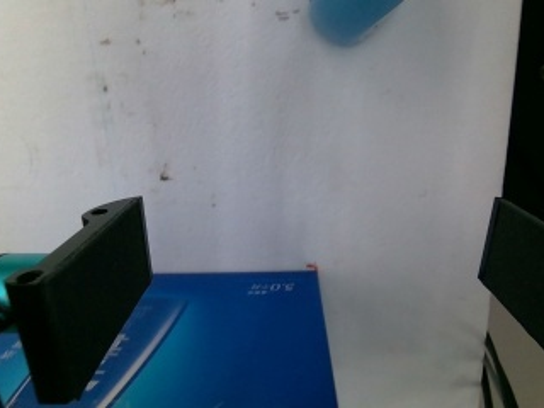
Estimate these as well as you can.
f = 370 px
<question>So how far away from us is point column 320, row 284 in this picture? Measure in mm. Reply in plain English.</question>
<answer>The depth of point column 320, row 284 is 300 mm.</answer>
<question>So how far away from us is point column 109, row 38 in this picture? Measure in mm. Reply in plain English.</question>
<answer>The depth of point column 109, row 38 is 262 mm.</answer>
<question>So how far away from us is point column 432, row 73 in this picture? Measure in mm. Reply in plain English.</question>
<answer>The depth of point column 432, row 73 is 257 mm.</answer>
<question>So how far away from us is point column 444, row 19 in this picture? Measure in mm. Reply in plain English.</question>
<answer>The depth of point column 444, row 19 is 249 mm.</answer>
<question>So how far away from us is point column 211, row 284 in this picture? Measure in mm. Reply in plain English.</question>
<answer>The depth of point column 211, row 284 is 280 mm.</answer>
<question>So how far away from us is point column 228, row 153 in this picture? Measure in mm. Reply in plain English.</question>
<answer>The depth of point column 228, row 153 is 278 mm.</answer>
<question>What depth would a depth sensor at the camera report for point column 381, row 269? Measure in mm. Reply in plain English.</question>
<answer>Relative to the camera, point column 381, row 269 sits at a depth of 295 mm.</answer>
